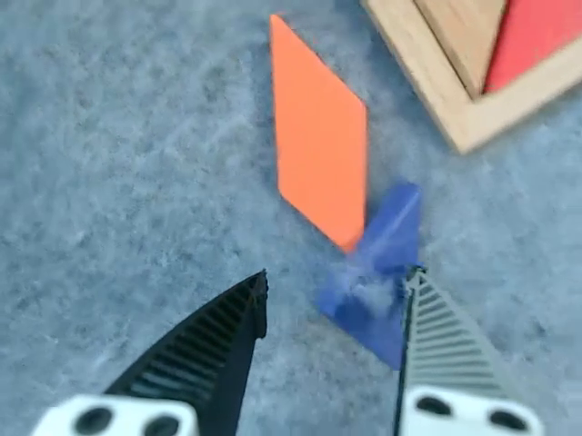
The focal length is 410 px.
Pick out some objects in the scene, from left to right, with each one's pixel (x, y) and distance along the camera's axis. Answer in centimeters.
- orange parallelogram block: [320, 123]; 11.6 cm
- wooden puzzle tray: [466, 120]; 11.0 cm
- orange parallelogram block: [531, 31]; 10.1 cm

